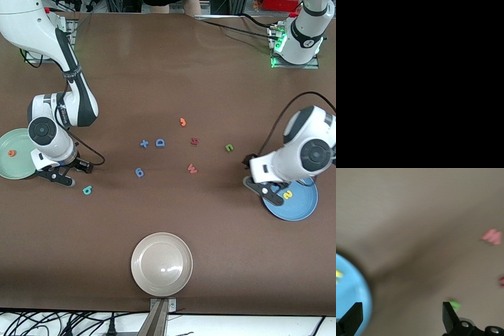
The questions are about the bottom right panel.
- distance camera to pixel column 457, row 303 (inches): 11.2
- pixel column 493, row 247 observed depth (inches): 11.1
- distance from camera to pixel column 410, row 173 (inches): 8.5
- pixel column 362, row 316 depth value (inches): 5.7
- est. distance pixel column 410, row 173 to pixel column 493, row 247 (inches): 8.3
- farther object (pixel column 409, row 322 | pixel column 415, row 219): pixel column 409, row 322
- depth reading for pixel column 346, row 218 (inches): 8.1
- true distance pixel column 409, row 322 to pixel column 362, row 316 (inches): 6.0
